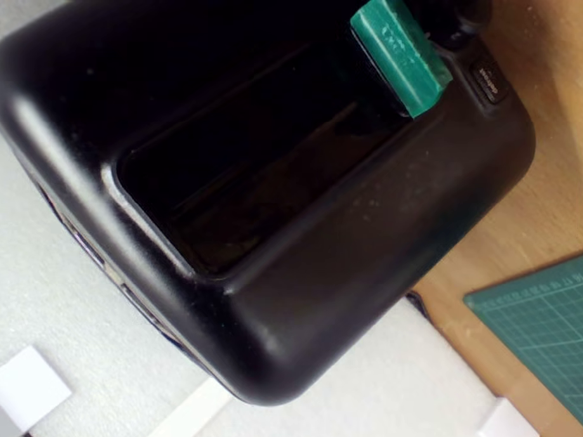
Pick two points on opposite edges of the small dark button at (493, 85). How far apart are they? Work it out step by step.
True size ≈ 2.1 cm
Opposite edges: (477, 60), (502, 99)
Size in pixels = √((502 - 477)² + (99 - 60)²) = 46 px
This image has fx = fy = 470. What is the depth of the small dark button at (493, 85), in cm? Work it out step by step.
Distance = focal length × true size / size in pixels = 470 × 2.1 / 46 = 21.5 cm
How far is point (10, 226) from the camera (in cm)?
49.7
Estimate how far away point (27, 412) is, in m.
0.448
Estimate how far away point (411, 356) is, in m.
0.469
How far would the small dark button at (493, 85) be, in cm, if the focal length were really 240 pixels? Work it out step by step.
Distance = focal length × true size / size in pixels = 240 × 2.1 / 46 = 11.0 cm
